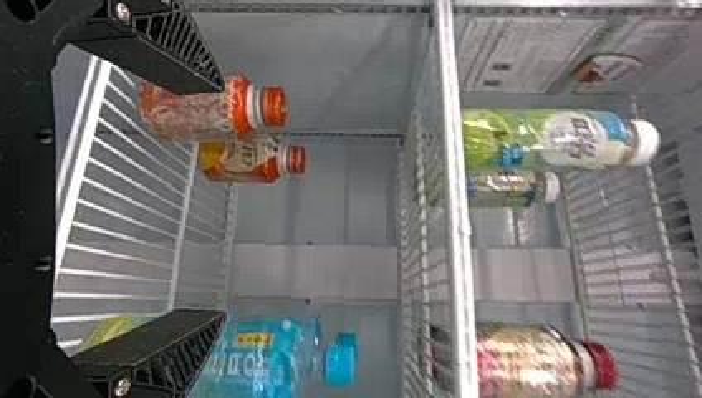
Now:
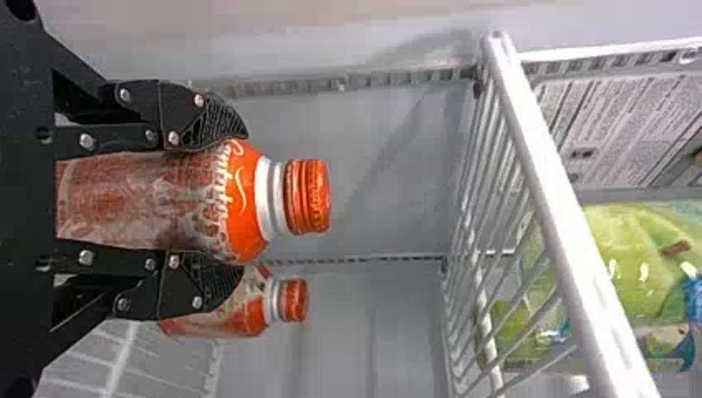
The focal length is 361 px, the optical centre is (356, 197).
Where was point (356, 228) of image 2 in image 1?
[340, 109]
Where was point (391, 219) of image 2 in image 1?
[366, 104]
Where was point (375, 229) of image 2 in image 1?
[353, 111]
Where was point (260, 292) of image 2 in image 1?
[275, 153]
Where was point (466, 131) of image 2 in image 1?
[422, 48]
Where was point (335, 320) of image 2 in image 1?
[320, 177]
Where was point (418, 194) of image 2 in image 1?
[387, 87]
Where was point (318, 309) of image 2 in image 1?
[308, 169]
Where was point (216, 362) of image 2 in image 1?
[235, 203]
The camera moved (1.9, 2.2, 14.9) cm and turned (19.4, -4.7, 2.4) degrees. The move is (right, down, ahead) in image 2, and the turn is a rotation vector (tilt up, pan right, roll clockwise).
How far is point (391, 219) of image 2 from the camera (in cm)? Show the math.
In image 1: (366, 104)
Lens distortion: small
Without the rotation = (366, 104) rotated by (-19.4, 4.7, -2.4) degrees = (394, 227)
Disparity in y = 227 - 219 = 8 px, too small to triangulate
Depth by eye ≈ 39.8 cm
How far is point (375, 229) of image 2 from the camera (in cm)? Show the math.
In image 1: (353, 111)
Lens distortion: small
Without the rotation = (353, 111) rotated by (-19.4, 4.7, -2.4) degrees = (382, 234)
Disparity in x = 382 - 375 = 7 px, too small to triangulate
Depth by eye ≈ 41.6 cm
